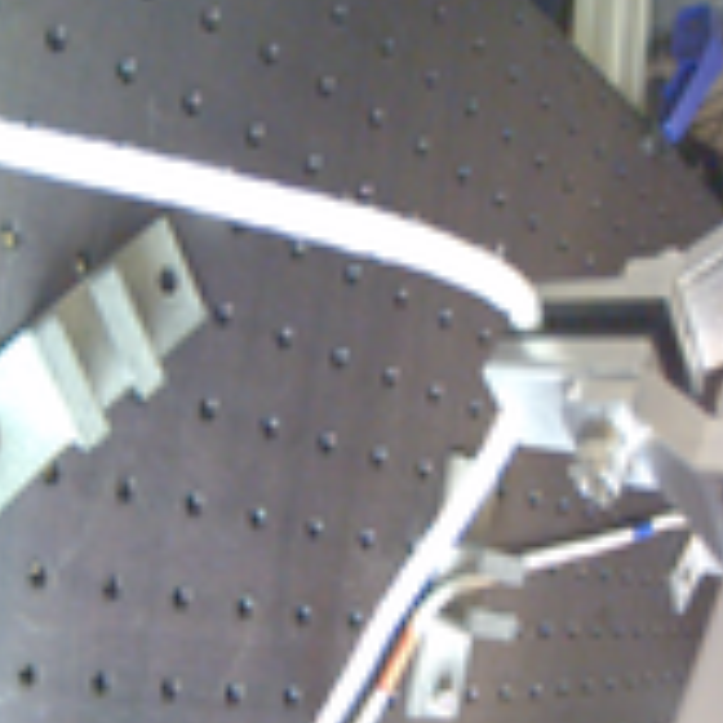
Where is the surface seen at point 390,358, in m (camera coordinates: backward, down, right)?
(-0.270, -0.001, 0.012)

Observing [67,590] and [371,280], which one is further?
[371,280]

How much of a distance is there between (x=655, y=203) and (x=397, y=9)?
21.2 centimetres

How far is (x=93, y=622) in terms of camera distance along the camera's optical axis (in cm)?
20.1

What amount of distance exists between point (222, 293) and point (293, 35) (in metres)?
0.079

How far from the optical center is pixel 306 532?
248mm

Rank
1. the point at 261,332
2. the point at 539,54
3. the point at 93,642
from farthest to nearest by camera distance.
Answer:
the point at 539,54 > the point at 261,332 > the point at 93,642

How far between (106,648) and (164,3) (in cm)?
16.2

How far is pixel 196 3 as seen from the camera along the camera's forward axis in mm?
219

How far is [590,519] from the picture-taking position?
0.352 meters

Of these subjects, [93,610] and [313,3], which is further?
[313,3]

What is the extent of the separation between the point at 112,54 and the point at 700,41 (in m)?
0.371

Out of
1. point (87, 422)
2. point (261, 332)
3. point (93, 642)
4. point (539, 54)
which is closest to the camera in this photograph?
point (87, 422)

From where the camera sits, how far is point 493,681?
30.9 centimetres

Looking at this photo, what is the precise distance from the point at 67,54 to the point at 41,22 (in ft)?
0.038

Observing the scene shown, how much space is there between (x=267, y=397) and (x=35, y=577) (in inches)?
3.64

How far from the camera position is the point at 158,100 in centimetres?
21.2

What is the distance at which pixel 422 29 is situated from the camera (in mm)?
279

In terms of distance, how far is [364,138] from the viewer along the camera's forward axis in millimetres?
262

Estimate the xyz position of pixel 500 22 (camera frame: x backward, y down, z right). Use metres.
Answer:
(-0.308, -0.123, 0.067)

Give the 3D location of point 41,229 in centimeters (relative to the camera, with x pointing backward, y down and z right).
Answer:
(-19.1, -3.0, -9.8)

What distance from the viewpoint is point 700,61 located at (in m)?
0.384

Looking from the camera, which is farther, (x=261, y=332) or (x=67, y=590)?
(x=261, y=332)
